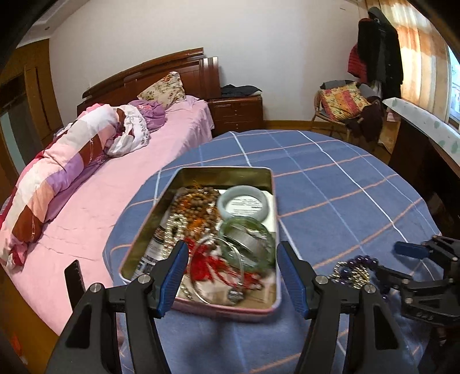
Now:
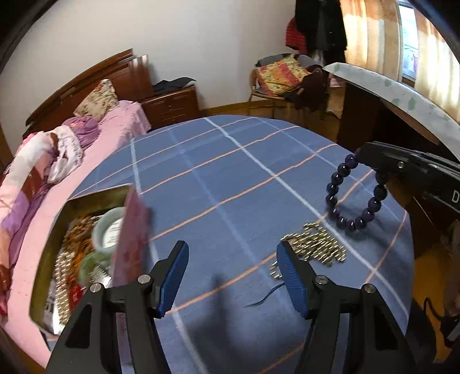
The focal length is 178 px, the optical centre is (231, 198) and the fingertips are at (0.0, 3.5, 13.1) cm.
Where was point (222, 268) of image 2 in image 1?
[339, 242]
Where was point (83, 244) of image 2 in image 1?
[203, 210]
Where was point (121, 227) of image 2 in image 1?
[271, 200]
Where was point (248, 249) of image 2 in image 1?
[353, 234]
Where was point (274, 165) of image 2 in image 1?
[360, 181]
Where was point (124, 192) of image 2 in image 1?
[253, 174]
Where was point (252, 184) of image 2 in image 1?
[348, 191]
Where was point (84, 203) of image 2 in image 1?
[199, 175]
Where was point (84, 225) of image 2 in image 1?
[203, 194]
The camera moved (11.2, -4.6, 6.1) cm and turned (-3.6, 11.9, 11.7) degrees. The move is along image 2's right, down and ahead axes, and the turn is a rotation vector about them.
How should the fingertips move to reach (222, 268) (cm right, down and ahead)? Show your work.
Match in image 1: (339, 242)
Lens distortion: too large to triangulate
Depth by eye ≈ 16.1 cm
Right of the camera ≈ -0.9 cm
Down from the camera ≈ 6.7 cm
Offset = (right, down, depth) - fingertips = (-0.9, 6.7, 16.1) - (0.0, 3.5, 13.1) = (-0.9, 3.2, 3.0) cm
Would closing now pinch that exact spot? no
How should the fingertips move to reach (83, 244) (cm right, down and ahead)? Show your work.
Match in image 1: (203, 210)
Lens distortion: too large to triangulate
Depth by eye ≈ 16.8 cm
Right of the camera ≈ -19.7 cm
Down from the camera ≈ 6.0 cm
Offset = (right, down, depth) - fingertips = (-19.7, 6.0, 16.8) - (0.0, 3.5, 13.1) = (-19.7, 2.5, 3.7) cm
Would closing now pinch that exact spot? no
